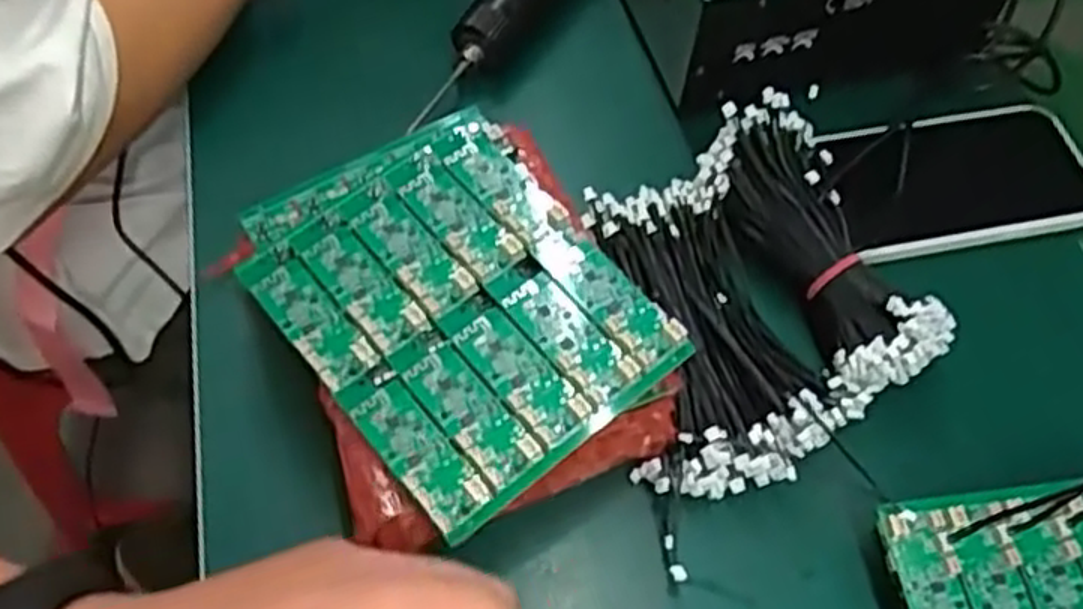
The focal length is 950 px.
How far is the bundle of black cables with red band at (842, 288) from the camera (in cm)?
43.4
